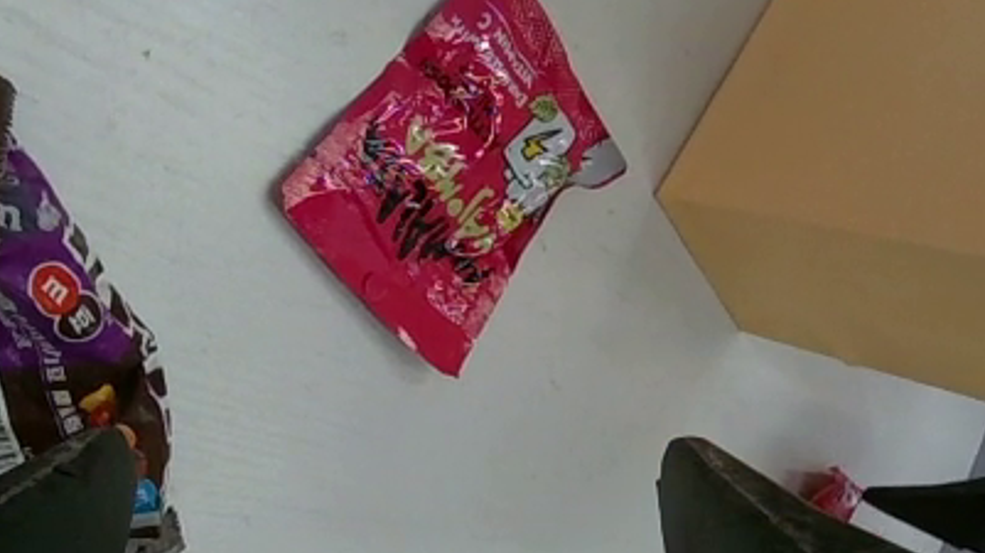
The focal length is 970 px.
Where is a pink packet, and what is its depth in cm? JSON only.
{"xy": [450, 160], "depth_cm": 28.7}
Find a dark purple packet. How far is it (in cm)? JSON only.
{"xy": [15, 313], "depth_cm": 19.3}
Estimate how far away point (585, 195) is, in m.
0.350
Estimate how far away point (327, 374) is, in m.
0.292
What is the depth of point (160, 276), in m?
0.246
